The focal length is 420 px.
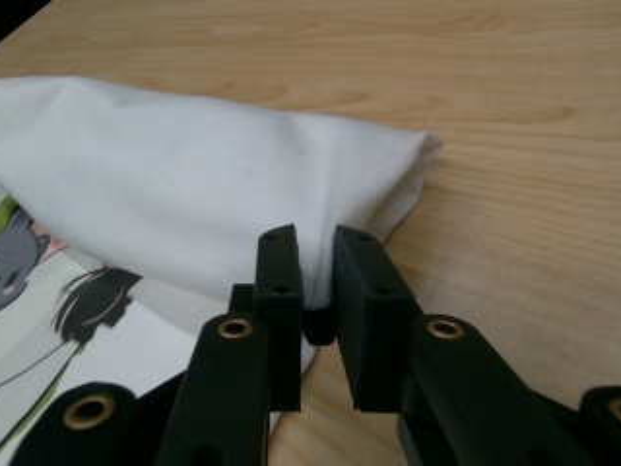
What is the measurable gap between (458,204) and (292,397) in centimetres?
10.2

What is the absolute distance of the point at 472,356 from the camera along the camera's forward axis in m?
0.07

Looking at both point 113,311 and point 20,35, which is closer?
point 113,311

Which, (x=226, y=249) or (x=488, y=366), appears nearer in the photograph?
(x=488, y=366)

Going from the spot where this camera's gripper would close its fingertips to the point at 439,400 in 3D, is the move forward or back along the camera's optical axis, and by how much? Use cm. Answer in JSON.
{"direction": "back", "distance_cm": 5.4}

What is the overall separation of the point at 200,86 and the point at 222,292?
6.78 inches

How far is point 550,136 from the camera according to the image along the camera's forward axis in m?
0.16

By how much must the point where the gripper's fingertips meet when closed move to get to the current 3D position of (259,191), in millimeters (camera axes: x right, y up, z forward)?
(-19, 22, 44)

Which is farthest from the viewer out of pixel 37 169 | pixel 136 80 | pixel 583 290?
pixel 136 80

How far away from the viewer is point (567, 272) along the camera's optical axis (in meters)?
0.13

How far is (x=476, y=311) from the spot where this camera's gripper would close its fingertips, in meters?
0.06

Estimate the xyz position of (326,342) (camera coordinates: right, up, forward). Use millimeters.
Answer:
(4, -27, 103)

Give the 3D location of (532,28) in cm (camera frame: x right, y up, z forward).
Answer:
(9.9, 9.2, 19.8)

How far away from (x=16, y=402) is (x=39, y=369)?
0.01 m

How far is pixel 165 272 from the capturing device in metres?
0.17

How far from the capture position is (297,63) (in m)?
0.24

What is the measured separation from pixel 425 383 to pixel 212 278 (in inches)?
4.01

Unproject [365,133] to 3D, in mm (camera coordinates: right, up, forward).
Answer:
(20, 37, 158)

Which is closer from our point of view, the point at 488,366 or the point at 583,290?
the point at 488,366

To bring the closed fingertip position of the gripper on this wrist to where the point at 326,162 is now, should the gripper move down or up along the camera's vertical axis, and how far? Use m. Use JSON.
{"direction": "up", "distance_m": 0.032}

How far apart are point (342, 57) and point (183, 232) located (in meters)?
0.14

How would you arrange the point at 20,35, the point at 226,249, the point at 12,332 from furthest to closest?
the point at 20,35
the point at 12,332
the point at 226,249

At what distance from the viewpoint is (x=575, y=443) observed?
0.05m

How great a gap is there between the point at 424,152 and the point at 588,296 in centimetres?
6.6

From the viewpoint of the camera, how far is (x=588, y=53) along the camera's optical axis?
0.583 ft

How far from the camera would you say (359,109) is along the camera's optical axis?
20.2 cm

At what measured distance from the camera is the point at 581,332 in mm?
117
